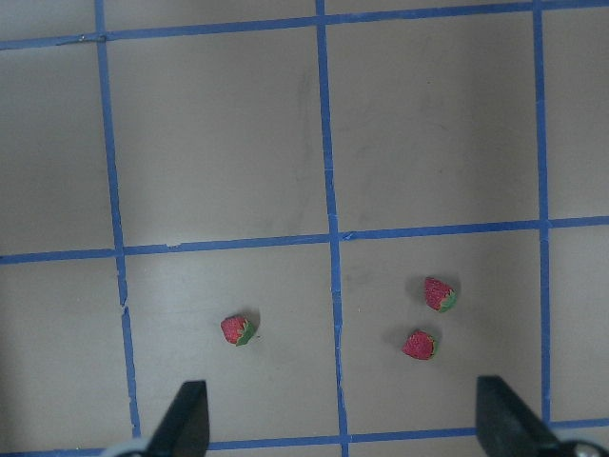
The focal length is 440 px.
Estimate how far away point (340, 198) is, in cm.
49.6
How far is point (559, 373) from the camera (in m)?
0.510
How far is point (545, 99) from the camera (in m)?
0.485
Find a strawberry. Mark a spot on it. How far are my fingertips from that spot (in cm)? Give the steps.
Where the fingertips would meet: pixel (339, 389), depth ≈ 16.0 cm
Strawberry: pixel (238, 328), depth ≈ 48.1 cm
Forward = object depth − fingertip depth = 48.1 − 16.0 = 32.1 cm
Right of the fingertips ≈ -8.6 cm
Down from the fingertips ≈ 5.0 cm
Distance = √(forward² + right² + down²) = √(32.1² + (-8.6)² + 5.0²) = 33.6 cm
